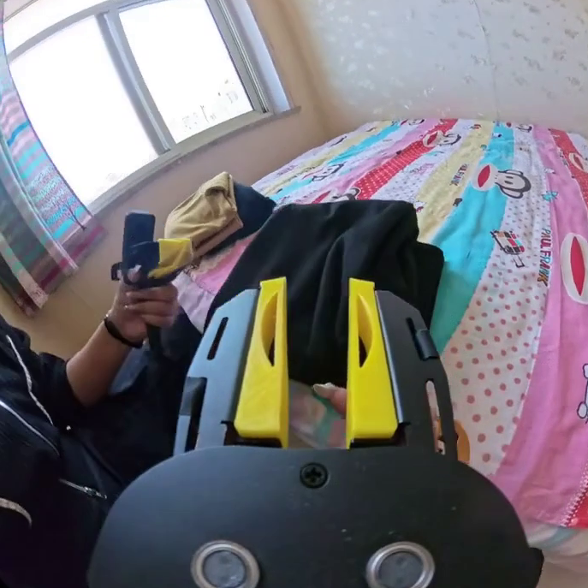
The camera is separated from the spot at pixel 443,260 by 13 in.
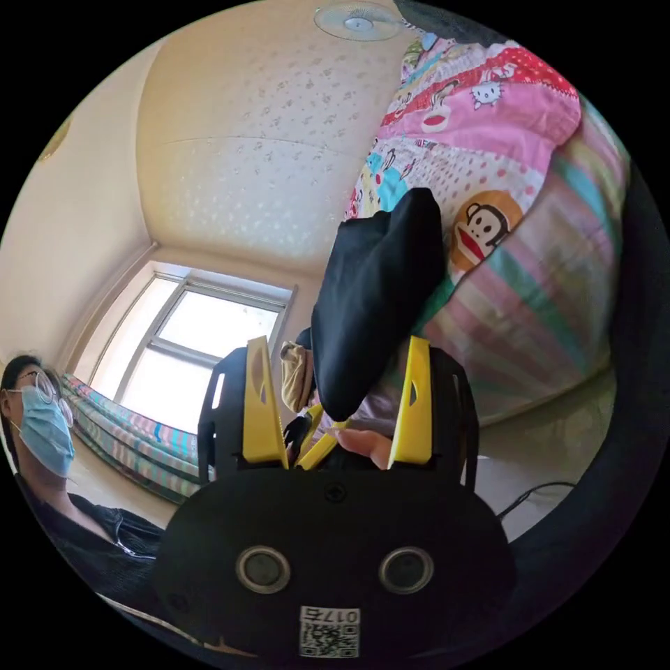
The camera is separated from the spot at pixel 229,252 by 81 in.
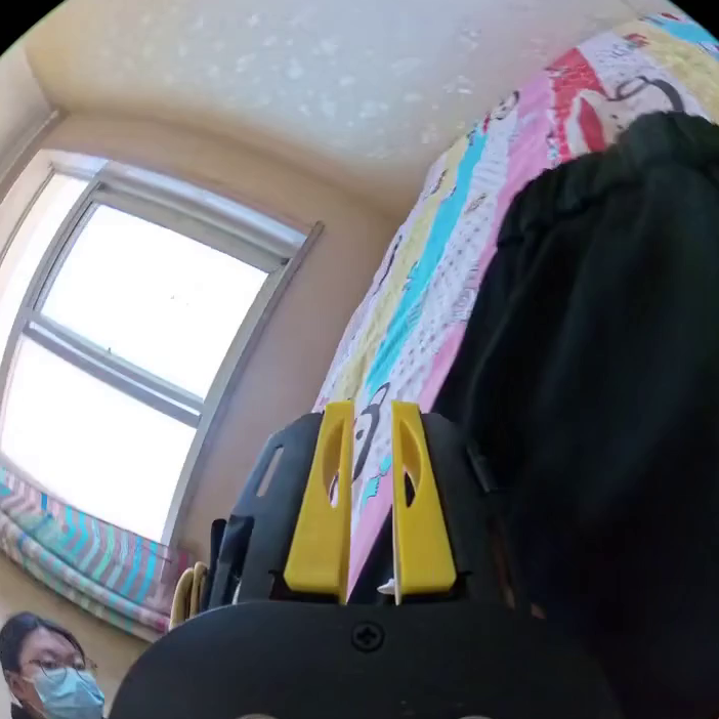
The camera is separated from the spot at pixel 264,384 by 45 in.
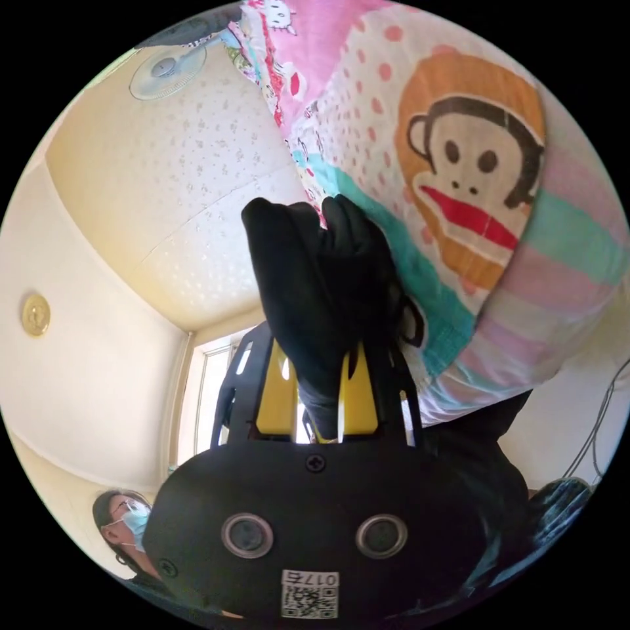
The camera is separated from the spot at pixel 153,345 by 81 in.
